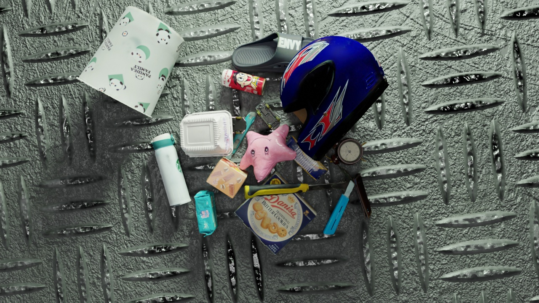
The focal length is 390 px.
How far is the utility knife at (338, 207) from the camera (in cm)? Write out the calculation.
Edges: (353, 182), (327, 234)
Real span across the line of sight ≈ 17.5 cm
Span in pixels = √((353 - 327)² + (234 - 182)²) = 58 px
Distance = focal length × real span / span in pixels = 390 × 17.5 / 58 = 117.7 cm
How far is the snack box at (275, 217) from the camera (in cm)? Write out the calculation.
Edges: (255, 235), (298, 193)
Real span across the line of sight ≈ 18.5 cm
Span in pixels = √((298 - 255)² + (235 - 193)²) = 60 px
Distance = focal length × real span / span in pixels = 390 × 18.5 / 60 = 120.2 cm
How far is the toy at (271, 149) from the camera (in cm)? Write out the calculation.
Edges: (287, 124), (258, 181)
Real span across the line of sight ≈ 18.7 cm
Span in pixels = √((287 - 258)² + (181 - 124)²) = 64 px
Distance = focal length × real span / span in pixels = 390 × 18.7 / 64 = 114.0 cm
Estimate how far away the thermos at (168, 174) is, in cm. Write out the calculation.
Edges: (161, 134), (181, 205)
Real span across the line of sight ≈ 22.8 cm
Span in pixels = √((181 - 161)² + (205 - 134)²) = 74 px
Distance = focal length × real span / span in pixels = 390 × 22.8 / 74 = 120.2 cm
